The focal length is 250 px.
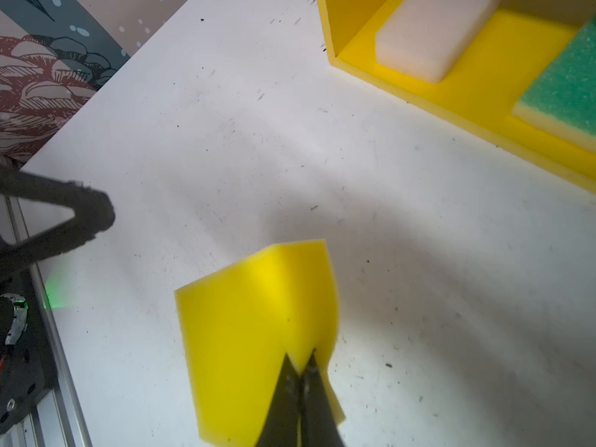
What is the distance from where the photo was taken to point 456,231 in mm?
198

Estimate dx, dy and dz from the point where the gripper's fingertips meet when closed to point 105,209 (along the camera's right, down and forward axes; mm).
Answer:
(-91, -56, 26)

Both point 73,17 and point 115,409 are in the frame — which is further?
point 73,17

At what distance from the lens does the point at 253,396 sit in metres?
0.100

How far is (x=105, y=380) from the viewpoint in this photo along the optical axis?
0.248 meters

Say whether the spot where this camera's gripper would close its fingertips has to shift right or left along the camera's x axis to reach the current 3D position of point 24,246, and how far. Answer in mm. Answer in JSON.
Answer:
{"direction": "left", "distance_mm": 129}

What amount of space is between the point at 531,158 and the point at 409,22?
0.151 metres

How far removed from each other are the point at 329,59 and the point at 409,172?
0.160 meters

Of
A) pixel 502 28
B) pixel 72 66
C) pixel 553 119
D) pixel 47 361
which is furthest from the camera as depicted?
pixel 72 66

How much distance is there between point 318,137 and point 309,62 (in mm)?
105

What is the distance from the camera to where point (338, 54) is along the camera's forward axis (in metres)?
0.275

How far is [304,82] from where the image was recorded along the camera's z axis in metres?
0.294

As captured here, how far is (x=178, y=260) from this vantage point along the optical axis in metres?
0.267

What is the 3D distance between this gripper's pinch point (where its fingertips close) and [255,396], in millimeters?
22

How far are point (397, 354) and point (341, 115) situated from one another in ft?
0.701

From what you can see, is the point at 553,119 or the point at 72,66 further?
the point at 72,66

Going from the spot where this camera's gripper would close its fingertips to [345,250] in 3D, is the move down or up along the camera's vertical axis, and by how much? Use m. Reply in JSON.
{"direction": "up", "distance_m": 0.027}

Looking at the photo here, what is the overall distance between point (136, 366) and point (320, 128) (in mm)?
286

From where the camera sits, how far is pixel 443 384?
17.2cm

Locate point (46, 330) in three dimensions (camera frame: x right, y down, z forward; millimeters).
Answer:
(-284, 113, 288)

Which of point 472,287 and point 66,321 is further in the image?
point 66,321

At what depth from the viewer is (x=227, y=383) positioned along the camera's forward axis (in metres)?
0.111

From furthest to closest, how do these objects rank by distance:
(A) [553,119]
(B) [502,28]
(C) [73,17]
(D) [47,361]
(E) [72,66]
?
1. (E) [72,66]
2. (C) [73,17]
3. (D) [47,361]
4. (B) [502,28]
5. (A) [553,119]

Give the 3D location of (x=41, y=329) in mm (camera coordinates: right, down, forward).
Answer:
(-288, 111, 285)

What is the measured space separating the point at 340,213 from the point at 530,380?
0.165 metres

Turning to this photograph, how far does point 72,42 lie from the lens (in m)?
0.418

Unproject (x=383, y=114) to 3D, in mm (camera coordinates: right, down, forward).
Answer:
(86, -103, 250)
